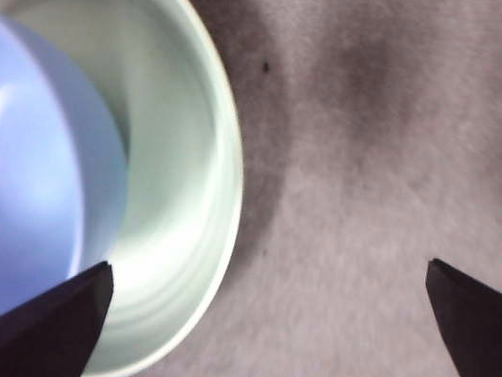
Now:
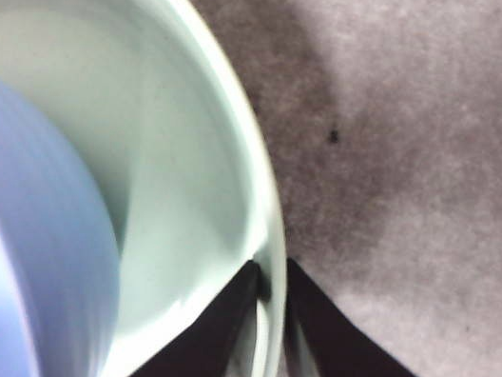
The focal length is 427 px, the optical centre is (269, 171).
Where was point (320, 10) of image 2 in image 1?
out of view
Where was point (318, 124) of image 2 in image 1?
[255, 60]
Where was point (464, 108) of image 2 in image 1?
[343, 35]
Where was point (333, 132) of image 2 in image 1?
[265, 64]
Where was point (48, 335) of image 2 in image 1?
[84, 178]
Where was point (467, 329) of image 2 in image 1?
[365, 189]
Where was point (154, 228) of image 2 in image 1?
[151, 153]
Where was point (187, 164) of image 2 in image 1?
[171, 102]
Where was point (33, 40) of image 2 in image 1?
[61, 28]
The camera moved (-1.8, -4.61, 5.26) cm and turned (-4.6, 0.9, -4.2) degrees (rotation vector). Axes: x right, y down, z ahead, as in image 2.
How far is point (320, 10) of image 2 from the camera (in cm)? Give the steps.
In image 1: out of view, so can't triangulate
Depth by eye ≈ 10.9 cm
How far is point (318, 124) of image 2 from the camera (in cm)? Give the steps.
In image 1: (255, 60)
Lens distortion: small
Corrected for the turn = (255, 60) rotated by (4.6, -0.9, 4.2) degrees = (258, 21)
Parallax in y = 21 - 124 = -103 px
Pixels from centre = 21 - 171 = -150 px
Depth = (focal length × move down - pixels from centre × move ahead) / parallax = (427 × (-4.61) - (-150) × 5.26) / (-103) = (-1968.47 - (-789)) / (-103) = -1179.47 / (-103) = 11.5 cm
